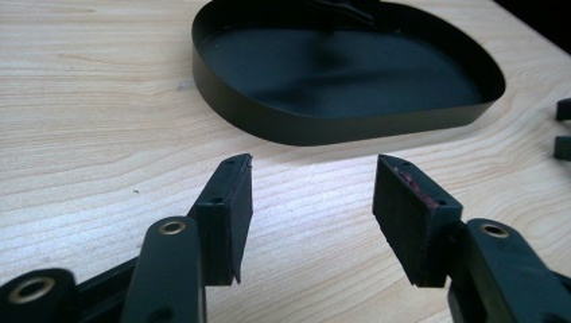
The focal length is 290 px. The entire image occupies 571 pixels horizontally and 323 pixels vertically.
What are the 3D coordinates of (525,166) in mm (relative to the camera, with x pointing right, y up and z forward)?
(212, -4, 256)

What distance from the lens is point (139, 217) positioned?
0.149 metres

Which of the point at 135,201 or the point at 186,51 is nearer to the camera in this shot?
the point at 135,201

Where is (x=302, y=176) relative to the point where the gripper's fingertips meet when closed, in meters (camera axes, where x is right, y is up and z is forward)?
(0.001, -0.002, 0.076)

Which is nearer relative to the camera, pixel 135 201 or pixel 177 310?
pixel 177 310

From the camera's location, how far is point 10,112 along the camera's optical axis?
0.541 feet

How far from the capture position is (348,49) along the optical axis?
292mm

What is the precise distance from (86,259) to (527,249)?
0.525 feet

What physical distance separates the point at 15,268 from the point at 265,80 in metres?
0.185

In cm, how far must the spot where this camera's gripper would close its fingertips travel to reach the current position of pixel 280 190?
6.8

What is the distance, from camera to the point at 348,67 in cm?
27.2

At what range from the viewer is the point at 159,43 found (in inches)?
9.12

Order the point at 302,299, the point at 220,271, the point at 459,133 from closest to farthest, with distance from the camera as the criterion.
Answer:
the point at 220,271 < the point at 302,299 < the point at 459,133

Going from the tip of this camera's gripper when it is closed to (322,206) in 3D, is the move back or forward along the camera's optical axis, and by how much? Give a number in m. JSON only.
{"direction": "forward", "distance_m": 0.066}

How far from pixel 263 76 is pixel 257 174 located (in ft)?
0.307

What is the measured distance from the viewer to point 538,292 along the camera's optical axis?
0.049 m

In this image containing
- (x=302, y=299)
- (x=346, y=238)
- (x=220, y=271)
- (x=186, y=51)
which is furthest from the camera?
(x=186, y=51)

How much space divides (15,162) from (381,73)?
280 mm

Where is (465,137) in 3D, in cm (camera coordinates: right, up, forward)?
(15.9, 2.1, 25.8)

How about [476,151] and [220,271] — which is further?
[476,151]

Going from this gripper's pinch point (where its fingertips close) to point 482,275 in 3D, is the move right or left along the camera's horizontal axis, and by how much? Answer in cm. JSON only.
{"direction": "right", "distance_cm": 2.9}

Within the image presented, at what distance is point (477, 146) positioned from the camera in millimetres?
256

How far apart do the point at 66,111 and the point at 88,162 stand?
0.042m

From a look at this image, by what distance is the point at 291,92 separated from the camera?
232 millimetres

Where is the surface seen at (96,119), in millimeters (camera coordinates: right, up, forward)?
(-115, 26, 176)

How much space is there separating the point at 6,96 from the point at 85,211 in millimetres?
94

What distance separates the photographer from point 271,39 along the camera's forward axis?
268 mm
